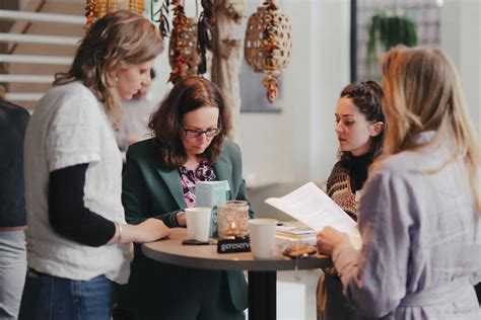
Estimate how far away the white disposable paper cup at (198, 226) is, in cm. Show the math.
Endpoints: (199, 207), (199, 241)
True size ≈ 10.8 cm
Size in pixels = 241 - 207 = 34 px
Focal length ≈ 810 px
Depth = focal length * true size / size in pixels = 810 * 10.8 / 34 = 257.3 cm
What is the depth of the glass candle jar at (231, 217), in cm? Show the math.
Endpoints: (233, 200), (233, 239)
True size ≈ 12.4 cm
Size in pixels = 239 - 200 = 39 px
Depth = focal length * true size / size in pixels = 810 * 12.4 / 39 = 257.5 cm
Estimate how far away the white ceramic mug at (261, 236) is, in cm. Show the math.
Endpoints: (262, 218), (262, 258)
True size ≈ 11.5 cm
Size in pixels = 258 - 218 = 40 px
Depth = focal length * true size / size in pixels = 810 * 11.5 / 40 = 232.9 cm
